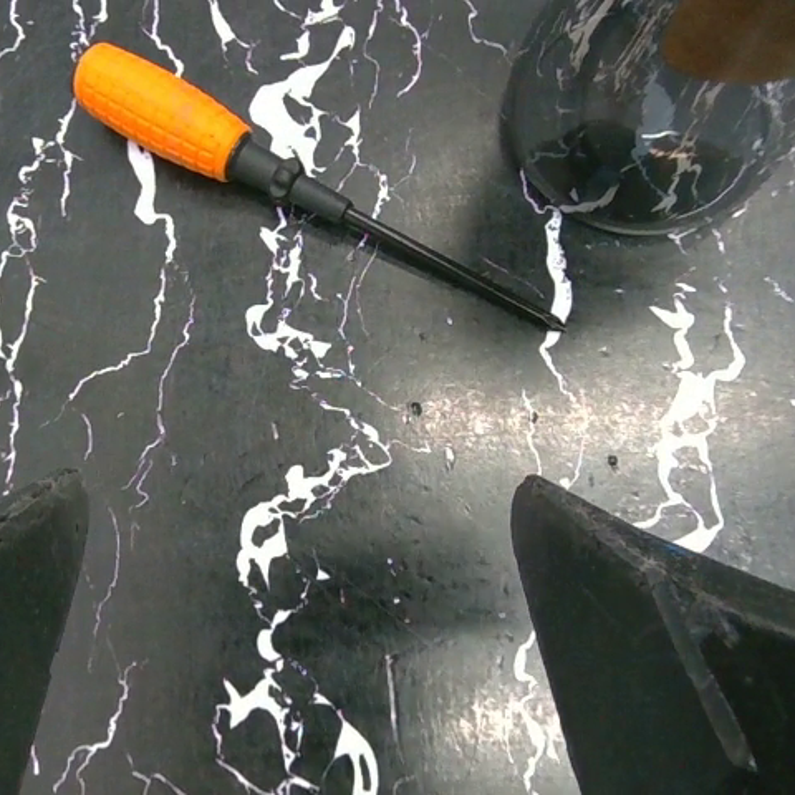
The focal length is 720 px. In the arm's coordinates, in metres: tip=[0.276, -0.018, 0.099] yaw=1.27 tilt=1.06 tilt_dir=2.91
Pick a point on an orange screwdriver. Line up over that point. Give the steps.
Orange screwdriver: at (158, 111)
Spot straight below the gripper: (331, 505)
Error right in the picture ≈ -0.055 m
Error up in the picture ≈ 0.126 m
Picture right, in the arm's axes = (cos(yaw), sin(yaw)) = (cos(1.27), sin(1.27)) = (0.296, 0.955)
Picture up, in the arm's axes = (-sin(yaw), cos(yaw)) = (-0.955, 0.296)
Move = error right × picture right + error up × picture up = -0.055 × (0.296, 0.955) + 0.126 × (-0.955, 0.296) = (-0.137, -0.015) m
New position = tip + move = (0.276, -0.018) + (-0.137, -0.015) = (0.139, -0.033) m
Distance to move = √((-0.137)² + (-0.015)²) = 0.138 m
Lined up to begin with (within 0.02 m)? 0.138 ≥ 0.02, so no
